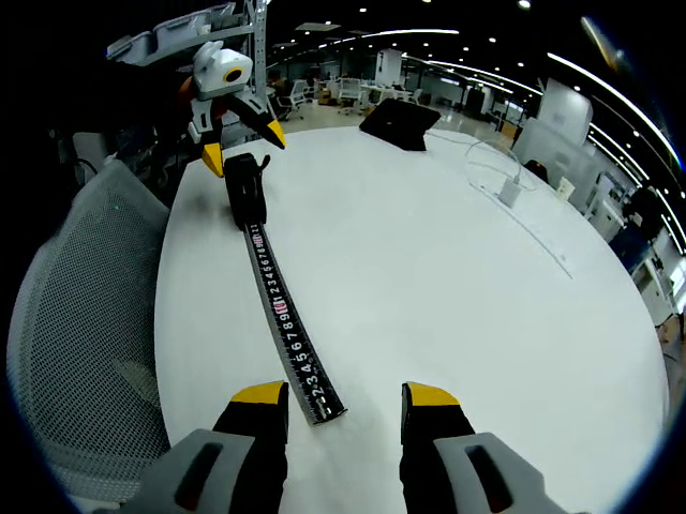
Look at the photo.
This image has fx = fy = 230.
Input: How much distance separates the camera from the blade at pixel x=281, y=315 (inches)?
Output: 7 in or so.
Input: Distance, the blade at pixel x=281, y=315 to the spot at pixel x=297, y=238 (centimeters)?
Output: 11 cm or so.
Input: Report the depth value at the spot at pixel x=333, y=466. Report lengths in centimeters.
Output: The camera is 12 cm from the spot at pixel x=333, y=466.
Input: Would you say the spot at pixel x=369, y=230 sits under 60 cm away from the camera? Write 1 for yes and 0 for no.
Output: 1
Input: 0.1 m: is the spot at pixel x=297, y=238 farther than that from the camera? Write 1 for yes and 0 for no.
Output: 1
